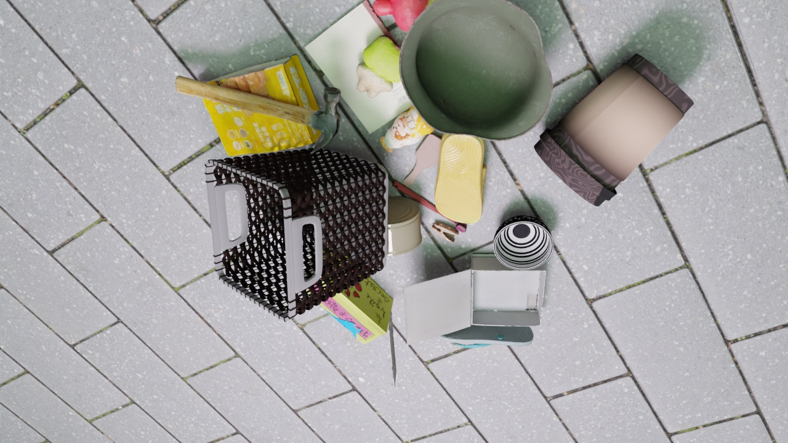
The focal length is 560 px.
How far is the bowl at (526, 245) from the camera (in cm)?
118.4
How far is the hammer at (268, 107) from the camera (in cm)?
105.2
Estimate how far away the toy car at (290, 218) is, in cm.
125.4
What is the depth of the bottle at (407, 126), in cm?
109.6
